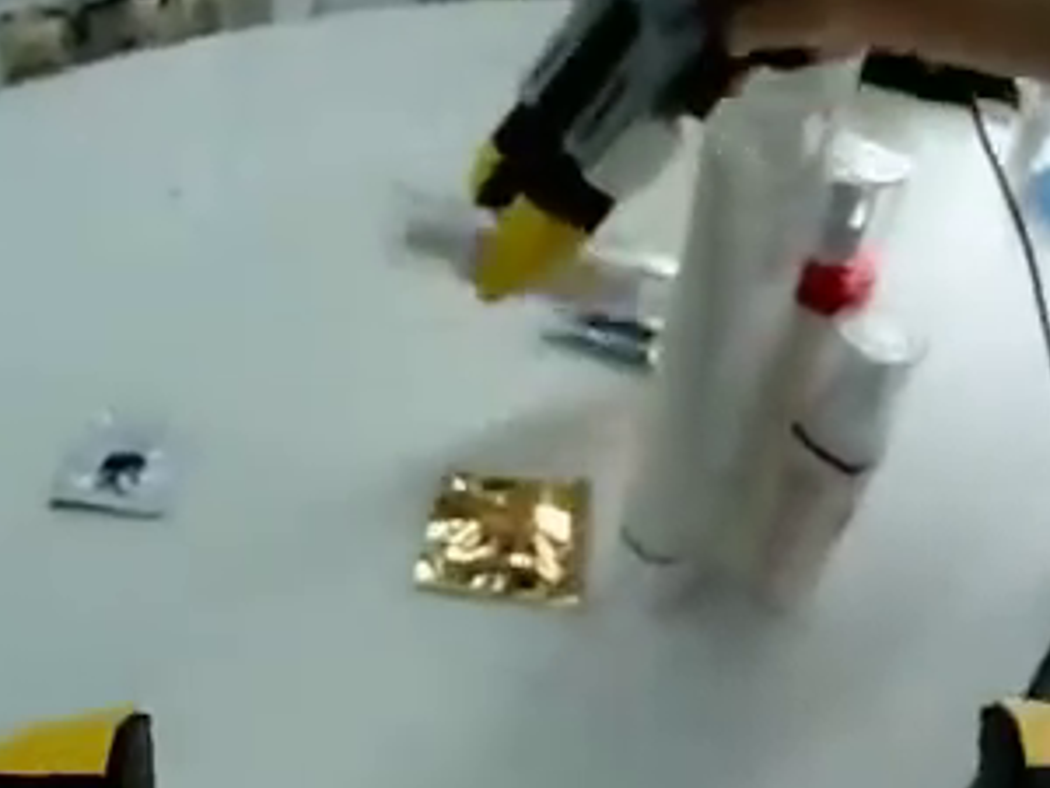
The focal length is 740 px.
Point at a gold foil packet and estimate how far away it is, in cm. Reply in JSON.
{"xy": [505, 534], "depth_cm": 28.9}
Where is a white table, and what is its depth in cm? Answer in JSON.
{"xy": [225, 415], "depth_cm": 32.6}
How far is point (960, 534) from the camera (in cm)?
30.7
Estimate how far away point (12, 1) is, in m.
1.562
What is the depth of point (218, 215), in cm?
47.6
